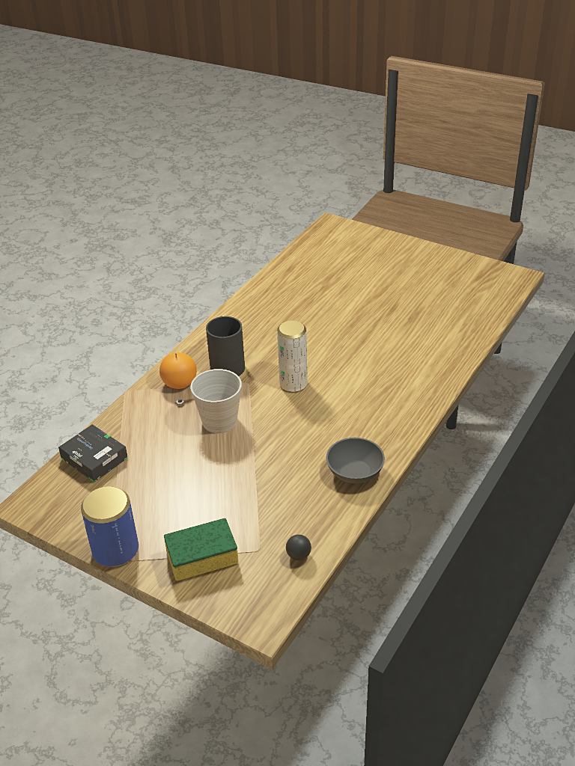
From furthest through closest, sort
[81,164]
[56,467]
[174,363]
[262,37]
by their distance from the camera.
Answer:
[262,37] → [81,164] → [174,363] → [56,467]

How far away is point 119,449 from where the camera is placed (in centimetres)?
162.0

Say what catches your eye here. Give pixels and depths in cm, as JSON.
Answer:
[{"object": "mug", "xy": [225, 344], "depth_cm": 175.1}, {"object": "bowl", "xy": [355, 459], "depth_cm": 162.3}]

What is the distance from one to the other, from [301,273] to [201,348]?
33.1 cm

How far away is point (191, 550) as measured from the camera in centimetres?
143.3

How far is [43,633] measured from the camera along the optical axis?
84.43 inches

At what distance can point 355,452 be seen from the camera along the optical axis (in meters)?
1.625

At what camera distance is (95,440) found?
164.1 centimetres

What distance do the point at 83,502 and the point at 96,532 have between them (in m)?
0.051

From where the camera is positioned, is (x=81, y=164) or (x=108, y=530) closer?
(x=108, y=530)

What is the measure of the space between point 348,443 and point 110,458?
0.410 meters

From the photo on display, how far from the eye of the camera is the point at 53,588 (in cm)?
224.1

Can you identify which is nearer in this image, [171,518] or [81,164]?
[171,518]

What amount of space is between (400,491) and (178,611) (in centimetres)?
114.8

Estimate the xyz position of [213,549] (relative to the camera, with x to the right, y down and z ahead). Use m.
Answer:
(-0.114, 0.254, 1.433)

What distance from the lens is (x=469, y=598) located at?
153.6 centimetres

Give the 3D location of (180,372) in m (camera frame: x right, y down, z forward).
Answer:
(-0.199, -0.019, 1.744)

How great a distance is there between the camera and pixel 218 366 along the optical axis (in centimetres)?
178.9
